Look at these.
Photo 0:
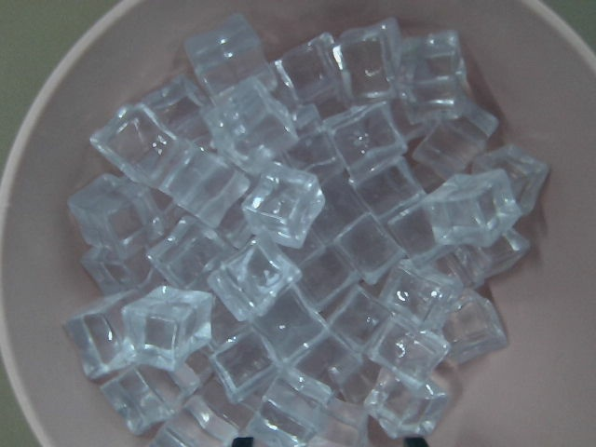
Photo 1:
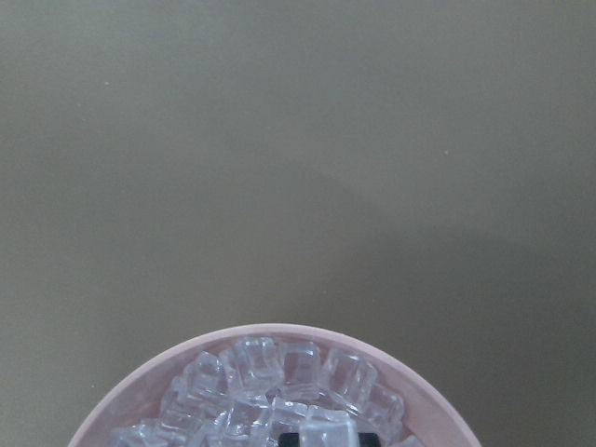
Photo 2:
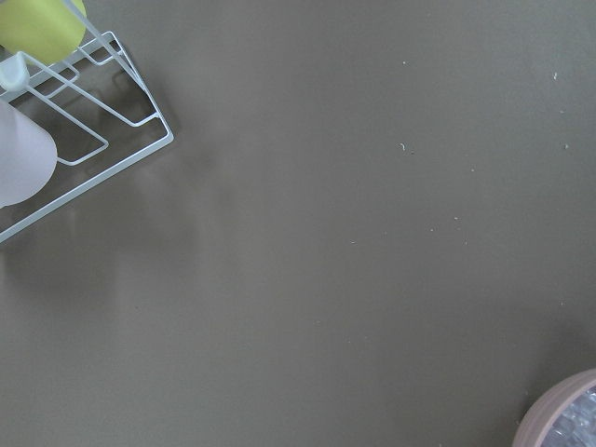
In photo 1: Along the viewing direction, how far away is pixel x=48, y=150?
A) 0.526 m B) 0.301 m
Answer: B
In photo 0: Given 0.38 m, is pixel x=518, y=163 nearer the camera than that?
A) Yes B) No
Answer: A
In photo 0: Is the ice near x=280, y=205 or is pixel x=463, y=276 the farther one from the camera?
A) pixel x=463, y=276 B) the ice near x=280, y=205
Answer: A
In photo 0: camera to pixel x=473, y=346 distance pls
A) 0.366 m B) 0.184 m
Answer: B
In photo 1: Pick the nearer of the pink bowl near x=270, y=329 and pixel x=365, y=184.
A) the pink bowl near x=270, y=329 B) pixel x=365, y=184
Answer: A
